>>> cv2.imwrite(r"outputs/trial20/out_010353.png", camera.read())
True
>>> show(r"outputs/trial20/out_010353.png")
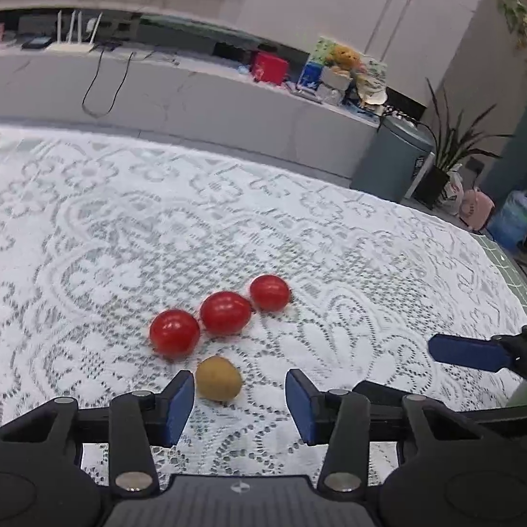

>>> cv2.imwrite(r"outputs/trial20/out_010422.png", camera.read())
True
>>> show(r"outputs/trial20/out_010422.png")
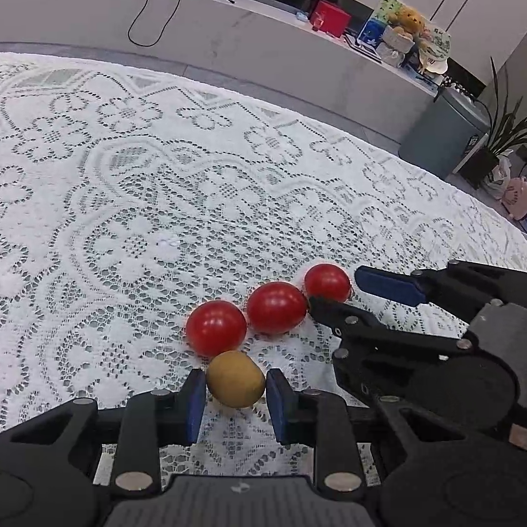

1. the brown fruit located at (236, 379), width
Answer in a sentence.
Measured across, the brown fruit located at (236, 379) comes to 2.7 cm.
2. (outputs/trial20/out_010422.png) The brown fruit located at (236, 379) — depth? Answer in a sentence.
The range from the camera to the brown fruit located at (236, 379) is 14.6 cm.
